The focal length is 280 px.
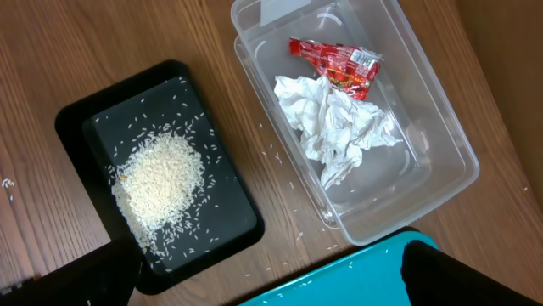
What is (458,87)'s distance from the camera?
1.456ft

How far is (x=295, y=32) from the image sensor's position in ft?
1.352

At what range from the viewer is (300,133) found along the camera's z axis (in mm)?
400

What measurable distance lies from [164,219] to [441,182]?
389 mm

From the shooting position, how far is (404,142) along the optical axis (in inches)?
16.82

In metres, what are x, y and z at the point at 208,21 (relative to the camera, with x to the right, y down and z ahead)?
(-0.096, -0.196, 0.407)

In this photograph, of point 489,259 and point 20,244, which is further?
point 489,259

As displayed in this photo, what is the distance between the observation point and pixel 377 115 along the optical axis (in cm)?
40.7

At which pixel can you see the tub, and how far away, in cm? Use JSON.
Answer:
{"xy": [441, 161], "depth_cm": 38.4}

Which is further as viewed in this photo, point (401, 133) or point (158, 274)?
point (401, 133)

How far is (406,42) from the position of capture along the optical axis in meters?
0.343

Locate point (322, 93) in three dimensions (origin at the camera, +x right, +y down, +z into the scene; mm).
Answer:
(69, -83, 380)

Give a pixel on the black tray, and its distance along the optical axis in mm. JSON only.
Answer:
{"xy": [77, 120], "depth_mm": 376}

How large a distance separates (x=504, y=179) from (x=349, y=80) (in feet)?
1.029

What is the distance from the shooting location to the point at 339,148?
389 mm

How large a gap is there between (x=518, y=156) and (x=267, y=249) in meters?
0.436

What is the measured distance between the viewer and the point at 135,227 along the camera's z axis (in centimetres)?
38.8

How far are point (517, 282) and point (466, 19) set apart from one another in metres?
0.435
